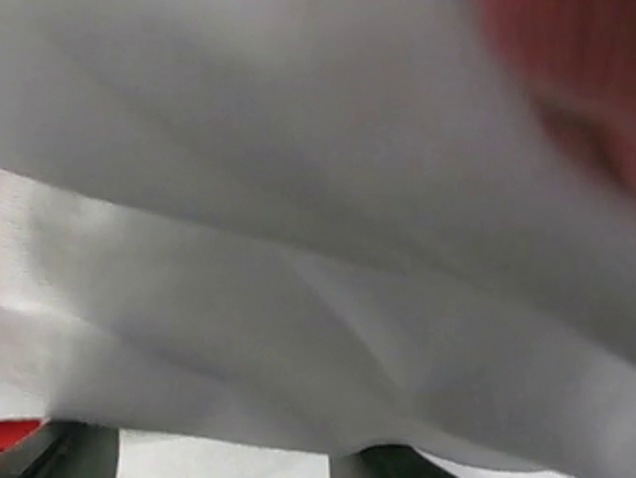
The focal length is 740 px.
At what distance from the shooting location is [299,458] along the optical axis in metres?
0.161

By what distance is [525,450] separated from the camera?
14.7 cm

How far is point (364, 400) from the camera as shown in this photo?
5.67 inches

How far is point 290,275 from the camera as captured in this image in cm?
12.6

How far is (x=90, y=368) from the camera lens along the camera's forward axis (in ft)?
0.482
